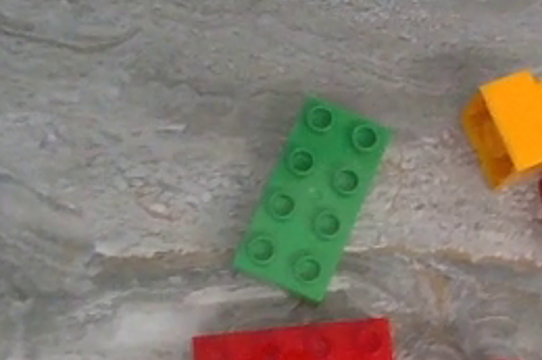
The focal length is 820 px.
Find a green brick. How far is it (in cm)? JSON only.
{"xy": [292, 244], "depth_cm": 26.8}
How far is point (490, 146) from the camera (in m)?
0.29
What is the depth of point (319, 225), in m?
0.27
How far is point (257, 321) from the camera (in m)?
0.28
